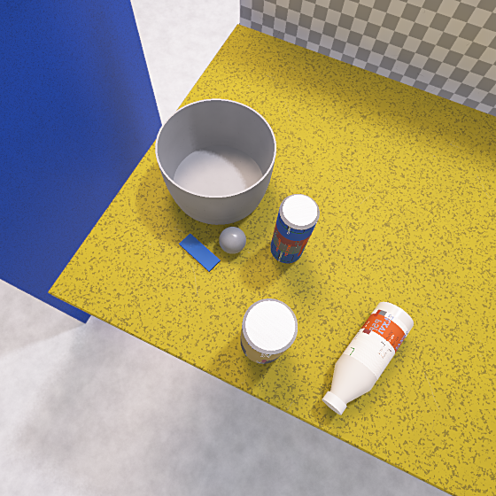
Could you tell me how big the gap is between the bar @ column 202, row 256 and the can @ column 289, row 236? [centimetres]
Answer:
8.3
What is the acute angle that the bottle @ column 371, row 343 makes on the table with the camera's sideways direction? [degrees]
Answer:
50
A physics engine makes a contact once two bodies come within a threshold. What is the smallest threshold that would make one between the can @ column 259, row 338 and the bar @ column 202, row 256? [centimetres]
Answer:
10.1
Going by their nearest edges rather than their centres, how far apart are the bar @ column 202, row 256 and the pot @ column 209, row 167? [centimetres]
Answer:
2.6
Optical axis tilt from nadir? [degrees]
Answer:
23
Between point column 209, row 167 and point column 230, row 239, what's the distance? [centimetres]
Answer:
16.6
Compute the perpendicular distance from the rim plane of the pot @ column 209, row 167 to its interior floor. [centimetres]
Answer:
10.2
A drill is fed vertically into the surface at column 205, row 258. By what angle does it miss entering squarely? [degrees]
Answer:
1
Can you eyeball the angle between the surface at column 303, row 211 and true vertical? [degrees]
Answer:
90
